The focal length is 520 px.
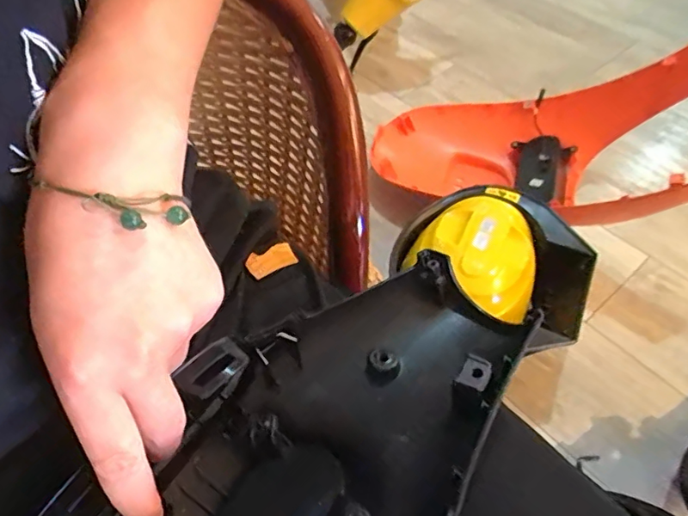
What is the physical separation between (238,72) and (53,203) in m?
0.320

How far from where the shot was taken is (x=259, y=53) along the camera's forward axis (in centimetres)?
45.1

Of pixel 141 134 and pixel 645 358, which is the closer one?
pixel 141 134

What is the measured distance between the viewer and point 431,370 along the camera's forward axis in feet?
0.961

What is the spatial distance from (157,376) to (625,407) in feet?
2.571

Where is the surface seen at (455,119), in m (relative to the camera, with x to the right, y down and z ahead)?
(0.229, -0.287, 1.079)

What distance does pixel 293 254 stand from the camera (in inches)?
15.43

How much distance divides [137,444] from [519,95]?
1258mm

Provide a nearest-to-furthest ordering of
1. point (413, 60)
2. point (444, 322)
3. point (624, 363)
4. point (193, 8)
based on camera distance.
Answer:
1. point (193, 8)
2. point (444, 322)
3. point (624, 363)
4. point (413, 60)

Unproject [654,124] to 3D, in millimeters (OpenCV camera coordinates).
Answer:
(662, -286, 1141)

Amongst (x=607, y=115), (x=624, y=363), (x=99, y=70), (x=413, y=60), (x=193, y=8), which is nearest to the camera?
(x=99, y=70)

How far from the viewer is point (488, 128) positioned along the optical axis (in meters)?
1.052

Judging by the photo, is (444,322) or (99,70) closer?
(99,70)

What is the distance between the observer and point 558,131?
1.179 metres

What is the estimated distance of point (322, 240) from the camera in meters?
0.514

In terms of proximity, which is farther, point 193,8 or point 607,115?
point 607,115

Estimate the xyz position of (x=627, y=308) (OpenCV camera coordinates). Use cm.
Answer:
(47.2, 8.4, 88.6)

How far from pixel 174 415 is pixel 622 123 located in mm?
1116

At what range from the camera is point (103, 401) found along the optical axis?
19.2 cm

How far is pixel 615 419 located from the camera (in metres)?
0.793

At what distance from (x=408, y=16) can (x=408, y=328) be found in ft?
4.144

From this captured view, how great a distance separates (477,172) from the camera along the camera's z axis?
1.078m

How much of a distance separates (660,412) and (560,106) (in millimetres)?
653
